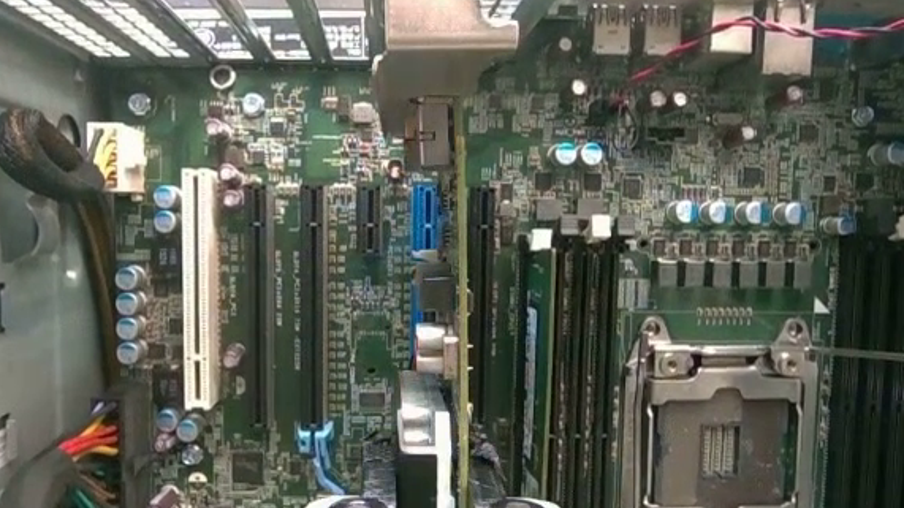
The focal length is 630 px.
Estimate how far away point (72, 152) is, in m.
0.193
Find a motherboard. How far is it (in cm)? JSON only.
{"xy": [659, 220], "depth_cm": 23.5}
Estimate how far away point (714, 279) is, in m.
0.230
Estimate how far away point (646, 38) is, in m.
0.215
